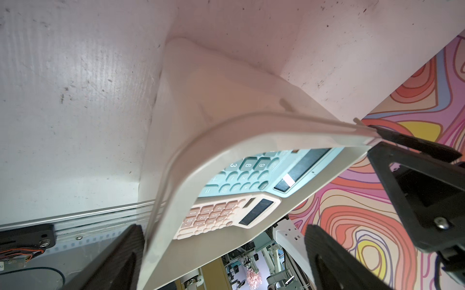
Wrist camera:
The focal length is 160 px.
### How deep is the blue calculator at column 278, row 172 relative to the fingertips, in the gripper's pointing direction?
A. 0.048 meters B. 0.211 meters C. 0.441 meters D. 0.100 meters
D

### Looking at the image, is the blue calculator at column 278, row 172 situated on the gripper's left or right?
A. right B. left
A

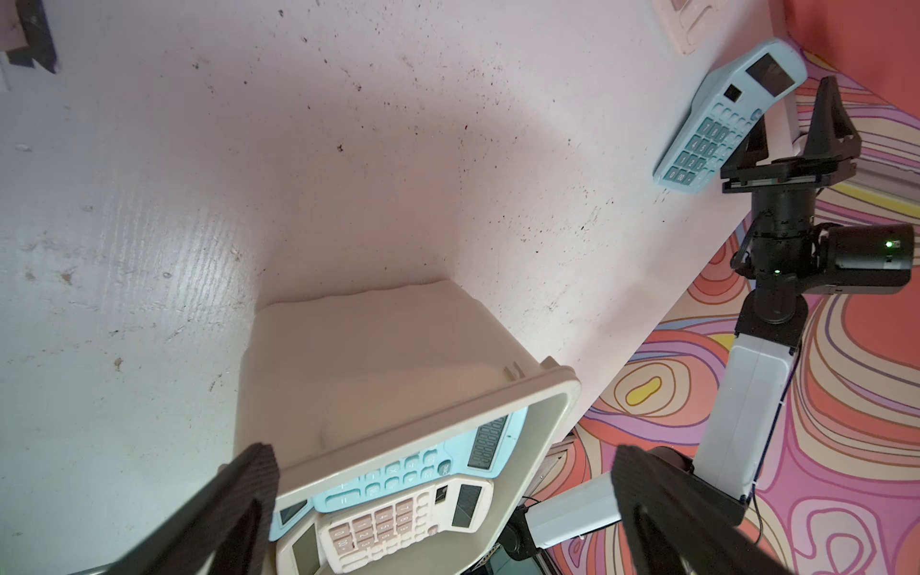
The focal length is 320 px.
### How deep is the blue calculator at column 739, row 90 relative to the fingertips, in the gripper's pointing direction?
A. 0.312 meters B. 0.590 meters
A

### Looking at the image, is the blue calculator at column 739, row 90 situated on the gripper's left or right?
A. right B. left
A

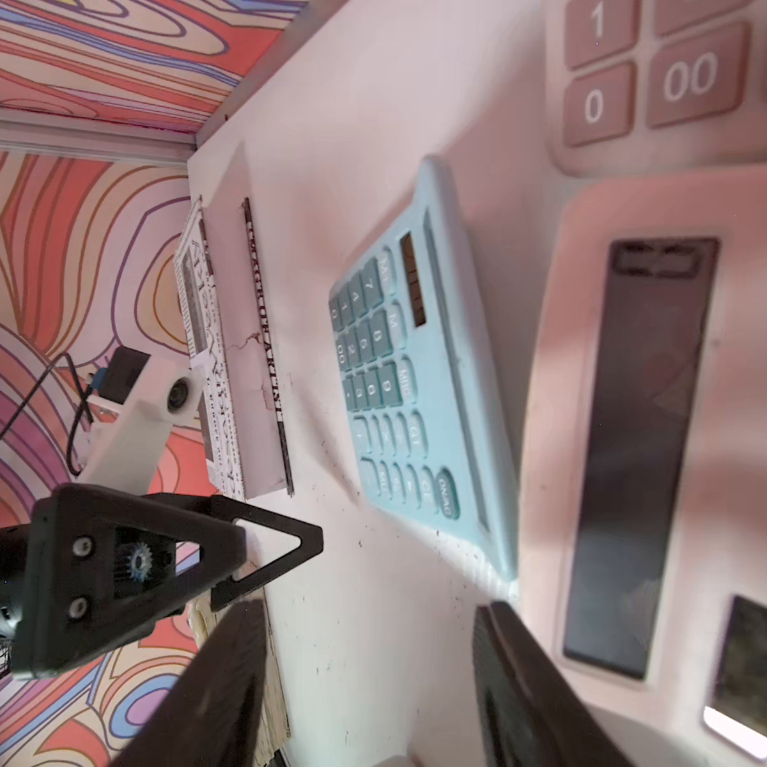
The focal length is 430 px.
### How deep is the blue calculator at column 413, row 349 relative to the fingertips, in the gripper's pointing direction?
A. 0.049 meters B. 0.090 meters
B

### Looking at the image, is the blue calculator at column 413, row 349 situated on the gripper's left or right?
A. right B. left
A

